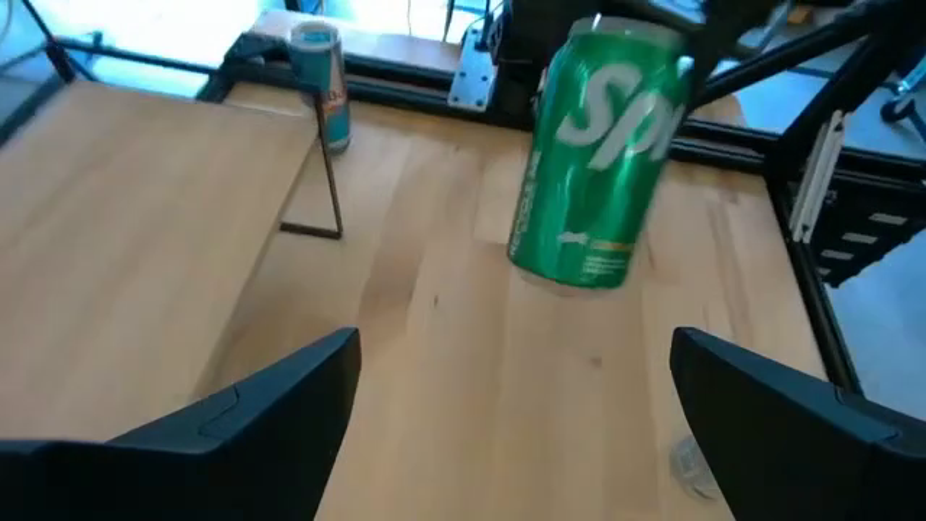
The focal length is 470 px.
[request] From the camera's view, which side of the slim can seen at (316, 58), right or left, is nearer to the gripper?
[reply] Right
[request] Does the slim can seen at (316, 58) appear somewhere other than left of the photo's centre?
[reply] No
[request] From the wrist camera's view, on which side of the gripper, right or left, could another object sit without sharing the green can seen at (615, 93)'s side?
[reply] Left
[request] From the camera's view, if the gripper moved a little leftward, would the space between it and the green can seen at (615, 93) get larger or smaller?
[reply] Larger
[request] A gripper starting at the camera moves straight at a fixed speed. Which of the green can seen at (615, 93) or the slim can seen at (316, 58) takes less time to reach?
[reply] The green can
